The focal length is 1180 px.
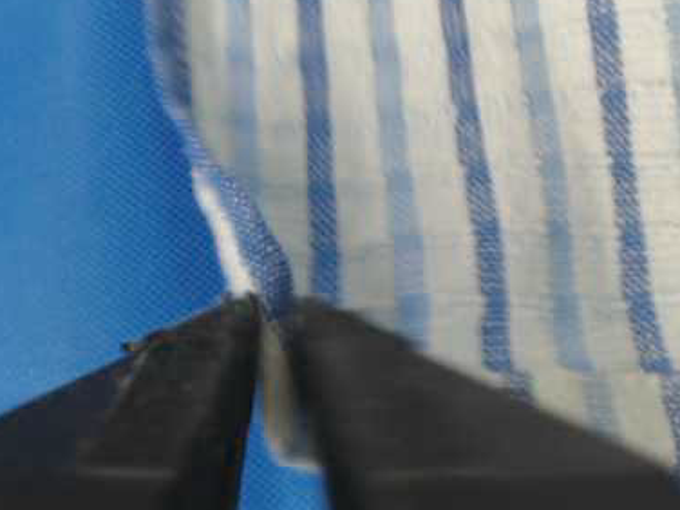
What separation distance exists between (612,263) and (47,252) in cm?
11.1

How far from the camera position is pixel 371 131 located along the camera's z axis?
0.214 meters

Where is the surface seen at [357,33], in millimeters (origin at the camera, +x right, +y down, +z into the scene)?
(3, -40, 216)

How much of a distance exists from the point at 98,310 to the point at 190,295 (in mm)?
20

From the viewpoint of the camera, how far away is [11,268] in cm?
23.9

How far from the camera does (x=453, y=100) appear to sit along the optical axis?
0.701 ft

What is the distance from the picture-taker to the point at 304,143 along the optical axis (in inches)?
8.48

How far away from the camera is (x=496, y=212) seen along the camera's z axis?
21.2 cm

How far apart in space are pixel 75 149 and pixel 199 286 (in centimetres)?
3.9

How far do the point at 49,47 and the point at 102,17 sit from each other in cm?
1.3

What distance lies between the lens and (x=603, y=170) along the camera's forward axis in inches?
8.32

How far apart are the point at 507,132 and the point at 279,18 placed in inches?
1.84

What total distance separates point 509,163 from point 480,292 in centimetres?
2.4

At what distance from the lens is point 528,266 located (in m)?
0.211

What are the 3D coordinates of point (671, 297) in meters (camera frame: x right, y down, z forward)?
(0.058, 0.007, 0.208)

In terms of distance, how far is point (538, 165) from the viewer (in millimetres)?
212

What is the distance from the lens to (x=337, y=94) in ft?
0.707

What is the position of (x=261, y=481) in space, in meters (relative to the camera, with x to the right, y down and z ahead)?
(-0.015, 0.044, 0.226)
